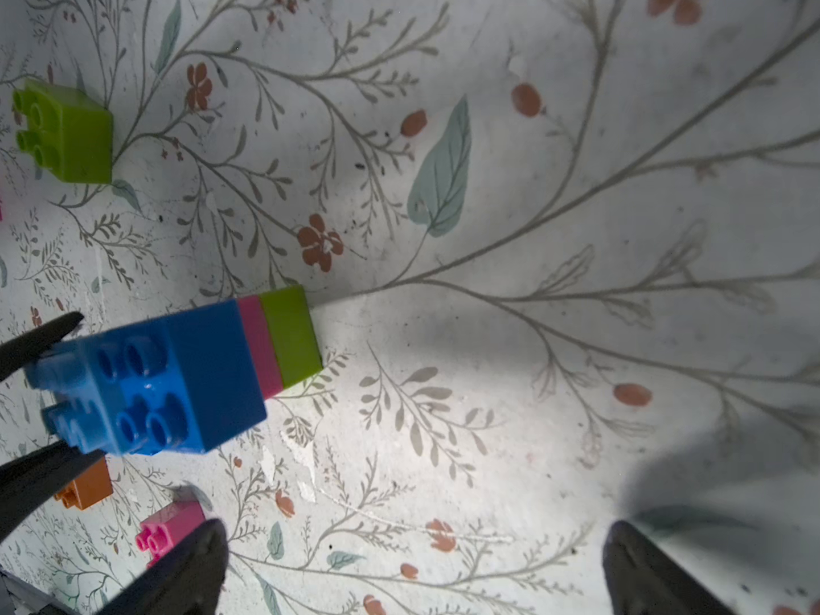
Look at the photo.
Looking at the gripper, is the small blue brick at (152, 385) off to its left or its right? Going by the photo, left.
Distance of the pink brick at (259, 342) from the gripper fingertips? The fingertips are 0.071 m from the pink brick at (259, 342).
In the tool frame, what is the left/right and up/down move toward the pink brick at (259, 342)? To center the pink brick at (259, 342) on the tool axis, the gripper moves 0.051 m to the left and 0.030 m up.
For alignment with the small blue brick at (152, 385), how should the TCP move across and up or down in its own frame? The sideways and vertical offset from the gripper's axis to the small blue brick at (152, 385) is 0.068 m to the left and 0.031 m up.
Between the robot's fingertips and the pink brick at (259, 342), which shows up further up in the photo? The pink brick at (259, 342) is further up in the photo.
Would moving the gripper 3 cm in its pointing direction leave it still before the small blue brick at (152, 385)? No
